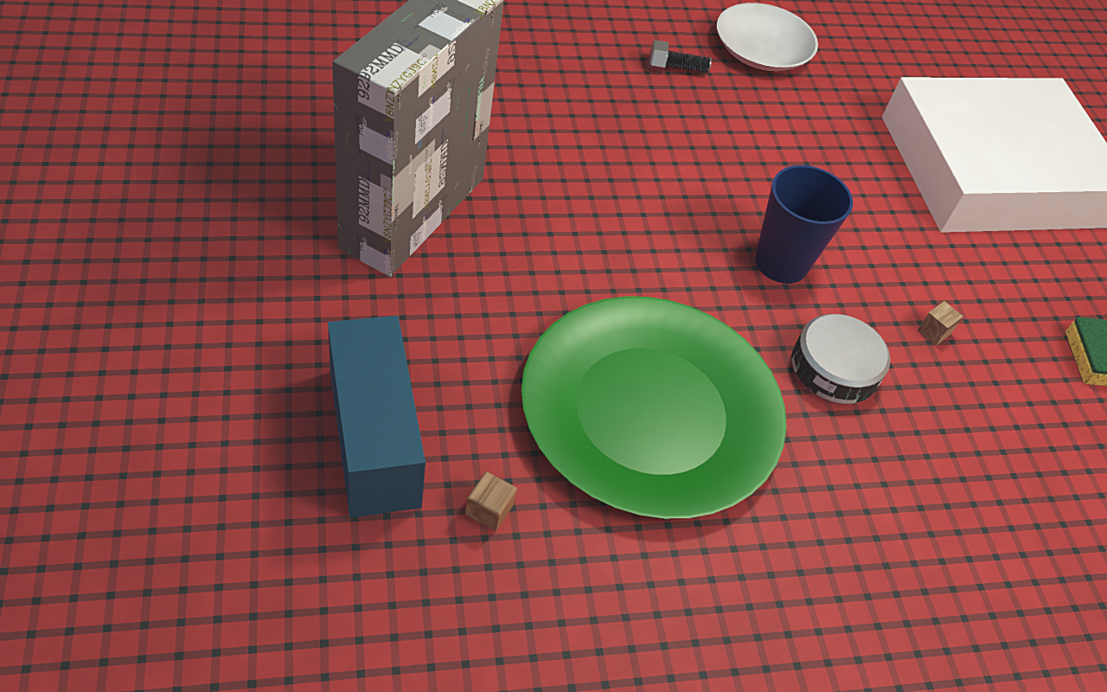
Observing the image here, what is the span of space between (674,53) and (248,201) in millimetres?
521

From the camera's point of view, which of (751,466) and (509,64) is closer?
(751,466)

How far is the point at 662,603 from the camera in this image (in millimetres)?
848

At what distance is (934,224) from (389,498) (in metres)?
0.68

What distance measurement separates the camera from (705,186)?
3.778 feet

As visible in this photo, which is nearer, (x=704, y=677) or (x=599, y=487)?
(x=704, y=677)

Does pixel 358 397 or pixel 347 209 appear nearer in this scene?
pixel 358 397

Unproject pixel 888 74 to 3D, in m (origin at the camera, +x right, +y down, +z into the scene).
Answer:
(0.410, -0.332, 1.320)

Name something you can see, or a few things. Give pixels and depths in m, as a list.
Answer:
- cube (490, 501): 0.849 m
- plate (654, 406): 0.959 m

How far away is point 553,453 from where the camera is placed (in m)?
0.90

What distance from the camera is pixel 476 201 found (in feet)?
3.58

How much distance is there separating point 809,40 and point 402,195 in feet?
2.02

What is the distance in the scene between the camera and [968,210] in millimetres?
1135

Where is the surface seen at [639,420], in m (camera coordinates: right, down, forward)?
(0.076, 0.066, 0.947)

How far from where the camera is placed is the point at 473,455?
0.91 m

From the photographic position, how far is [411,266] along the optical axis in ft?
3.37

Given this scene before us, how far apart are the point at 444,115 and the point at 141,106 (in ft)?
1.21

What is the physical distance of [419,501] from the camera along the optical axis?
860 mm
